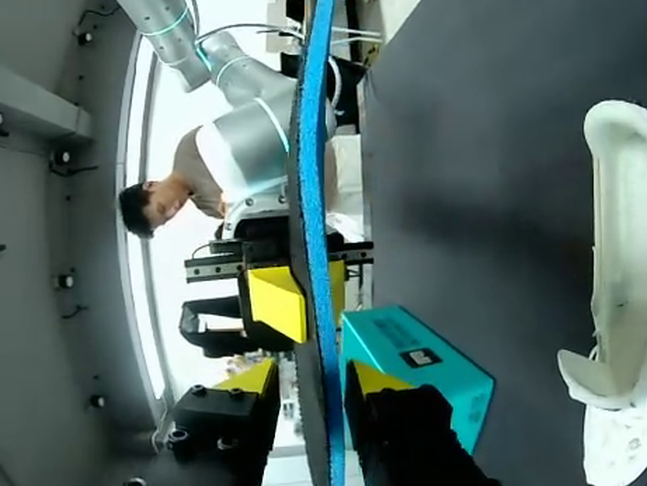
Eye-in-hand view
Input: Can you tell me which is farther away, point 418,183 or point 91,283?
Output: point 91,283
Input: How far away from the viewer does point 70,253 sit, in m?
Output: 2.29 m
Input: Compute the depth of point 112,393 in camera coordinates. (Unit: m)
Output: 2.45 m
